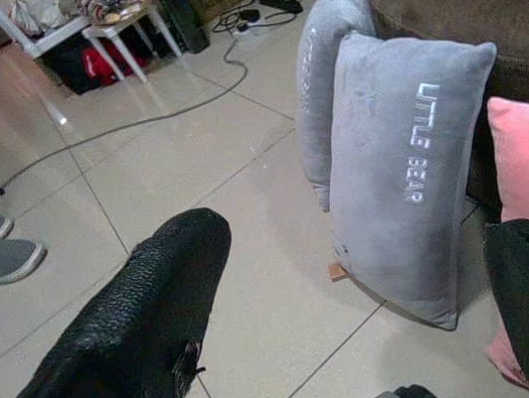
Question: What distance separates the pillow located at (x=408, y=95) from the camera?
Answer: 0.488 m

